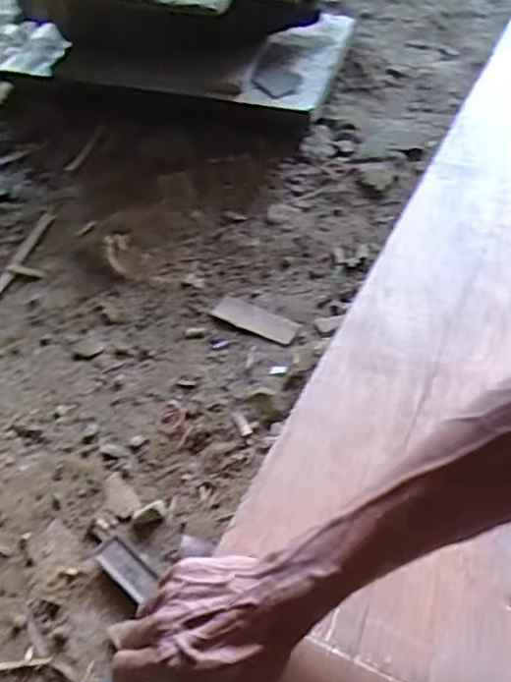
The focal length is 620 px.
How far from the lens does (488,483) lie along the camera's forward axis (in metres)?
0.35

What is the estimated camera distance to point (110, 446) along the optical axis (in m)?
0.64

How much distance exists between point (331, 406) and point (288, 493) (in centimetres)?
9.3

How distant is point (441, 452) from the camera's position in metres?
0.36

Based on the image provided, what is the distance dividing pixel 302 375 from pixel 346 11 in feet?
2.30

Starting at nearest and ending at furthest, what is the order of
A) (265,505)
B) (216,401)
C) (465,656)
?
(465,656) → (265,505) → (216,401)

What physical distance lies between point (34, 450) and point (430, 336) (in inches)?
16.45

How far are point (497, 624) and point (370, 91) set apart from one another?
0.80 meters

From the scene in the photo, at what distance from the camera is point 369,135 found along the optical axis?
0.91 m

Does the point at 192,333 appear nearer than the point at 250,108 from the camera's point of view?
Yes

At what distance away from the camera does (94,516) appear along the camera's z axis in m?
0.59

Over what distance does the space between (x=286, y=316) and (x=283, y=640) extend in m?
0.41

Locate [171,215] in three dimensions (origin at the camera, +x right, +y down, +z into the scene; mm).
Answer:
(-111, -165, 842)

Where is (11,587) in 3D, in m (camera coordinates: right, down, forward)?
(-0.221, 0.223, 0.552)

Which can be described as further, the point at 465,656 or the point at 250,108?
the point at 250,108

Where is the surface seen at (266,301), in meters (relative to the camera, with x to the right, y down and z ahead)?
(0.014, -0.046, 0.743)

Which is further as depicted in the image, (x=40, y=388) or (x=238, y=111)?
(x=238, y=111)

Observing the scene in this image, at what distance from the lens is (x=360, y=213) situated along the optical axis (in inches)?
32.53

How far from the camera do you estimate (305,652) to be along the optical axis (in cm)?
40.5

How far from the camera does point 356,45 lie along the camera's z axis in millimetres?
989

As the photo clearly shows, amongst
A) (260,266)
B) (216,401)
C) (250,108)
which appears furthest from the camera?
(250,108)

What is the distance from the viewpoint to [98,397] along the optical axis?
687 mm

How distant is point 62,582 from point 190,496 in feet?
0.45
